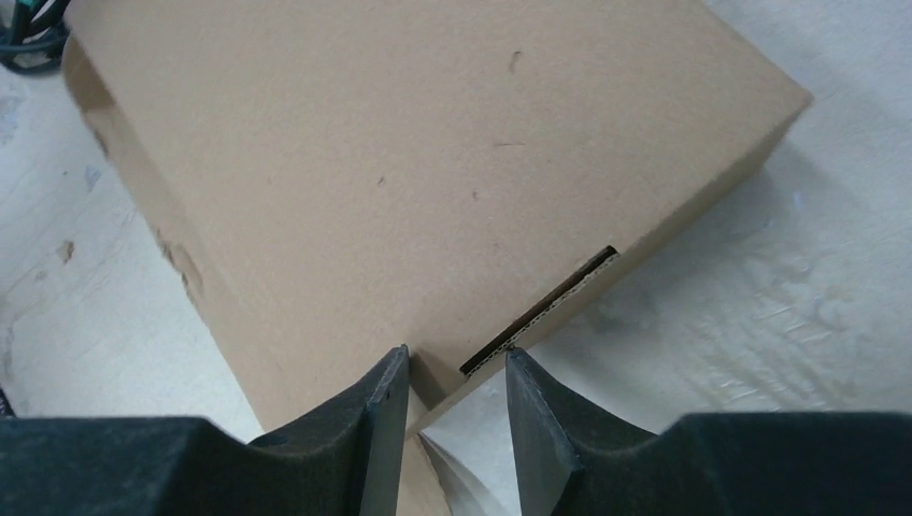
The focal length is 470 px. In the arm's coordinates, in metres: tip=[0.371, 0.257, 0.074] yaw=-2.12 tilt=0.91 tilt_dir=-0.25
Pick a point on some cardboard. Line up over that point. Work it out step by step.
Cardboard: at (410, 166)
Where the gripper would land: (458, 346)
Gap right in the image ≈ -0.016 m
Gap up in the image ≈ 0.058 m
Image right, in the arm's axes = (cos(yaw), sin(yaw)) = (cos(-2.12), sin(-2.12)) = (-0.522, -0.853)
Image up, in the arm's axes = (-sin(yaw), cos(yaw)) = (0.853, -0.522)
Move = gap right * image right + gap up * image up = -0.016 * (-0.522, -0.853) + 0.058 * (0.853, -0.522) = (0.058, -0.017) m
Goal = tip + move = (0.371, 0.257) + (0.058, -0.017) = (0.429, 0.240) m
Length of the move = sqrt(0.058^2 + (-0.017)^2) = 0.060 m
Lined up before moving (within 0.02 m)? 0.060 >= 0.02, so no
